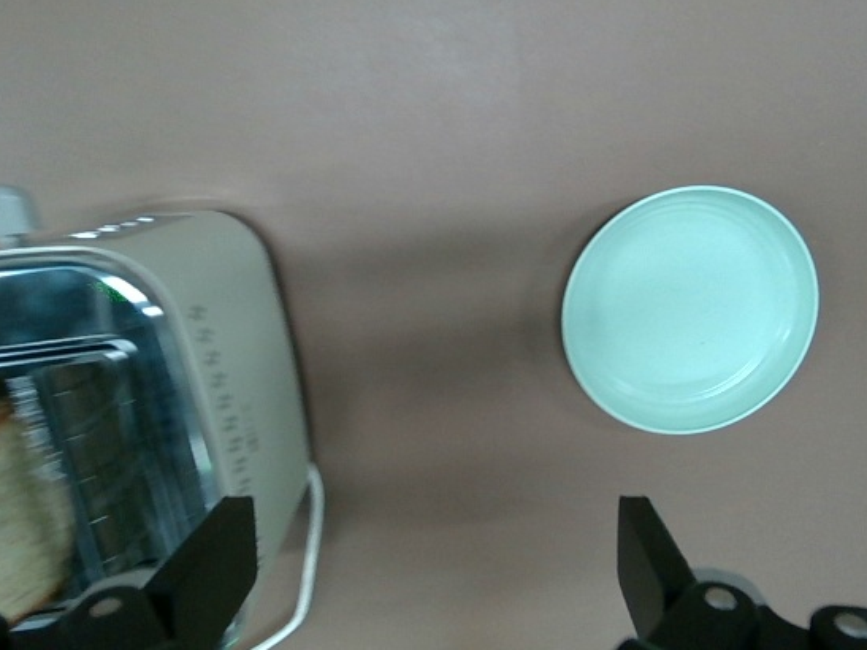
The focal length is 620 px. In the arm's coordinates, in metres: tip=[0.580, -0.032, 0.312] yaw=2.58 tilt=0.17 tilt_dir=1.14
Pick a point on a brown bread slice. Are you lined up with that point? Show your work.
Brown bread slice: at (8, 516)
Going straight down, the gripper lands at: (455, 252)
Offset right in the picture ≈ -0.226 m
Offset up in the picture ≈ -0.089 m
Picture right, in the arm's axes = (cos(yaw), sin(yaw)) = (cos(2.58), sin(2.58)) = (-0.846, 0.533)
Picture up, in the arm's axes = (-sin(yaw), cos(yaw)) = (-0.533, -0.846)
Move = offset right * picture right + offset up * picture up = -0.226 * (-0.846, 0.533) + (-0.089) * (-0.533, -0.846) = (0.239, -0.045) m
Target = tip + move = (0.580, -0.032) + (0.239, -0.045) = (0.819, -0.077) m
Distance to move = sqrt(0.239^2 + (-0.045)^2) = 0.243 m
Lined up (within 0.02 m)? 0.243 >= 0.02, so no
